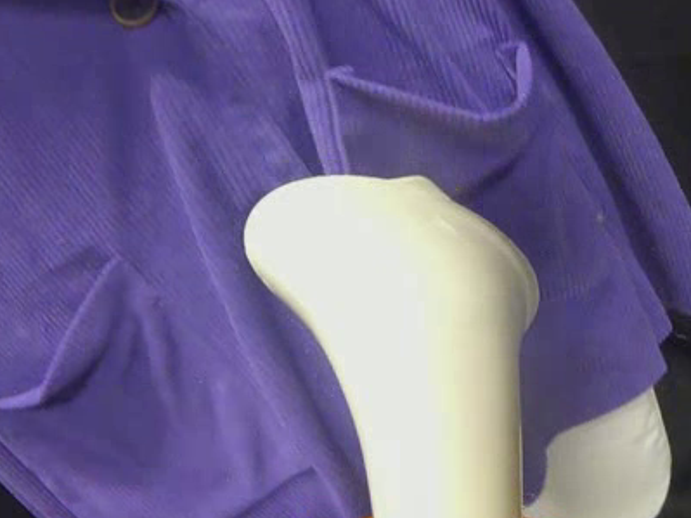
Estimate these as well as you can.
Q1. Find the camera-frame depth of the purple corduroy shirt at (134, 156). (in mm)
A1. It's roughly 231 millimetres from the lens.

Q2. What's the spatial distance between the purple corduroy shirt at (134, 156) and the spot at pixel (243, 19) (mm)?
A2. Looks like 80 millimetres.

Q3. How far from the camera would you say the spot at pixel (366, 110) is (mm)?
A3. 217 millimetres.

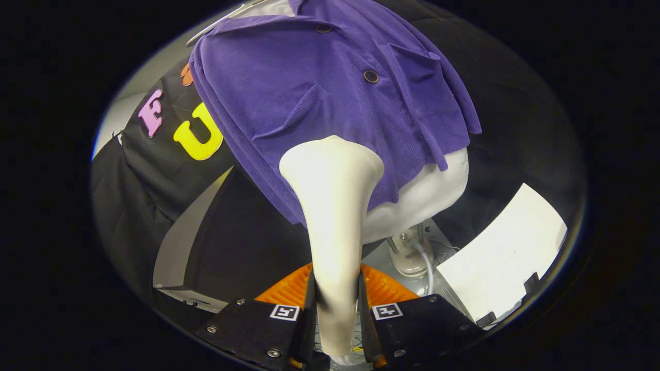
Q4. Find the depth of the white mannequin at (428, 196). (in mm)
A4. It's roughly 288 millimetres from the lens.

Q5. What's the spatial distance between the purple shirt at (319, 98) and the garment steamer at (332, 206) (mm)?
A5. Looks like 183 millimetres.

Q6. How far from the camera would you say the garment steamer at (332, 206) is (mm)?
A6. 118 millimetres.

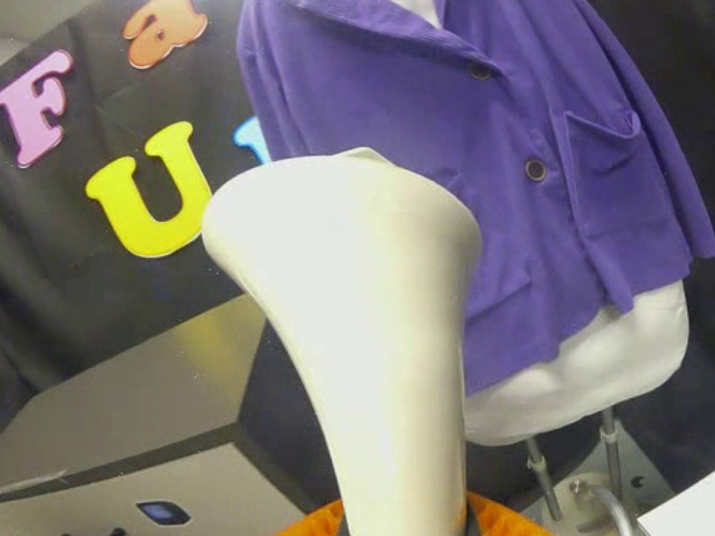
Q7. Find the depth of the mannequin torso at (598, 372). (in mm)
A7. It's roughly 443 millimetres from the lens.

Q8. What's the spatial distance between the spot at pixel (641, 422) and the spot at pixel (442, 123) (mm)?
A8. Looks like 1215 millimetres.

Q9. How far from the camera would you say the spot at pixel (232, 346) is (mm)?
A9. 409 millimetres.

